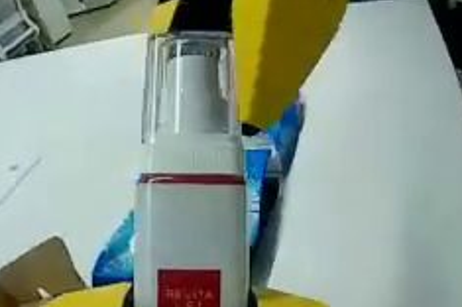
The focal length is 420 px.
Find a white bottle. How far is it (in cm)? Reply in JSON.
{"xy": [193, 193], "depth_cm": 10.1}
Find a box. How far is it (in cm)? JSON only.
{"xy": [44, 272], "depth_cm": 26.6}
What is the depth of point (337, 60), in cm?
57.1
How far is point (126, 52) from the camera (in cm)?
87.9
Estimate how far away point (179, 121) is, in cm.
10.3
